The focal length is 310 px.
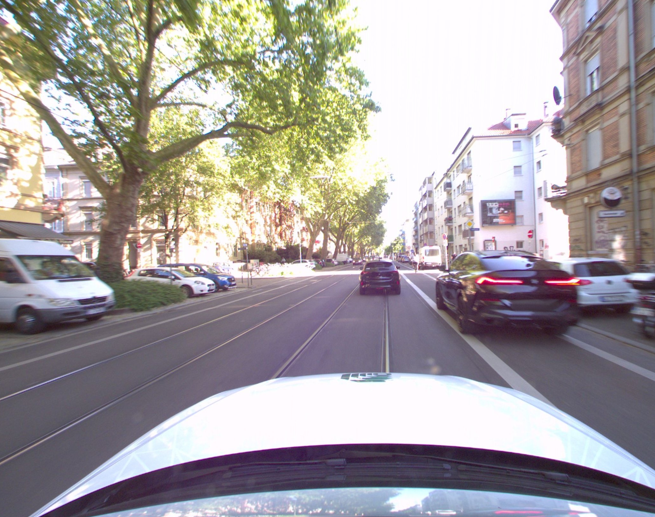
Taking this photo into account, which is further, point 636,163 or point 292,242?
point 292,242

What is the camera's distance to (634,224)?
11546mm

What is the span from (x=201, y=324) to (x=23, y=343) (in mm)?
3899

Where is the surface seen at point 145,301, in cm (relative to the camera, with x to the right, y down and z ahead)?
(-655, 153, 1220)

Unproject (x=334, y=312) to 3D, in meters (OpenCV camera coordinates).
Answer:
(0.24, 1.51, 8.90)

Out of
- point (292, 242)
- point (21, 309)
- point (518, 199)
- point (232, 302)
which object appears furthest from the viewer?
point (292, 242)

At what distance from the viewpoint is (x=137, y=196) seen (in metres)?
13.5

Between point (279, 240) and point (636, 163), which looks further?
point (279, 240)

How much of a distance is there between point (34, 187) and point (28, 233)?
368cm

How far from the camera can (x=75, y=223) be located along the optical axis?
37485mm

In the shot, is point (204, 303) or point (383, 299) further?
point (204, 303)

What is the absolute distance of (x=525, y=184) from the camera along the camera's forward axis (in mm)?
31295

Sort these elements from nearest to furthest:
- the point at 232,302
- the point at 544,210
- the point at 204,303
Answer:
1. the point at 232,302
2. the point at 204,303
3. the point at 544,210

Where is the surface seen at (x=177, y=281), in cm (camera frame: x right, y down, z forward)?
(-702, 110, 1571)

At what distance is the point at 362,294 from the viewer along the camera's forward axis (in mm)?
12449

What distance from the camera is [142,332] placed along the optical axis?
7.76 m

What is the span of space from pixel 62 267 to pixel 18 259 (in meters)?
1.66

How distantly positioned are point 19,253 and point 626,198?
21172 millimetres

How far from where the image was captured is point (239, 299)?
13.6 m

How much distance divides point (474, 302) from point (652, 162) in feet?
40.1

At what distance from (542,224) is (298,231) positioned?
58.9 metres

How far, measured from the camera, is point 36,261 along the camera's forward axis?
367 inches

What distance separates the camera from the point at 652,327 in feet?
16.5
